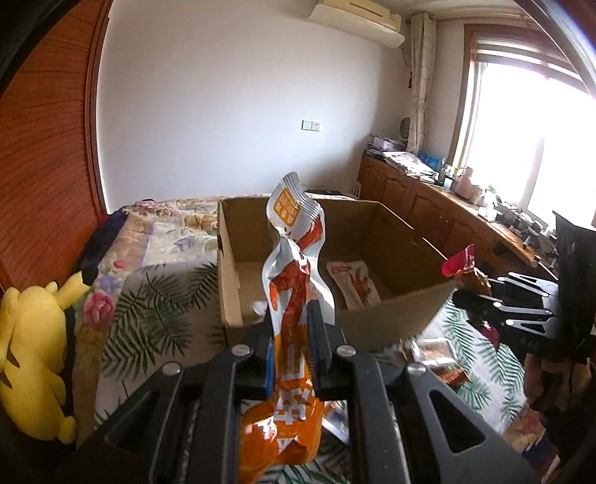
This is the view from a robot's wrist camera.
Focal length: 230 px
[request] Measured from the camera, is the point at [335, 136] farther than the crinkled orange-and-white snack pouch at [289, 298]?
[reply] yes
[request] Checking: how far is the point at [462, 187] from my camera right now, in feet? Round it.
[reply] approximately 4 feet
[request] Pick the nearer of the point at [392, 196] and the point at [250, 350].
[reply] the point at [250, 350]
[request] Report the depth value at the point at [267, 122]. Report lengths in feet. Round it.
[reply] approximately 6 feet
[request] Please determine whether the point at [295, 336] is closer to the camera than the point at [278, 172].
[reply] yes
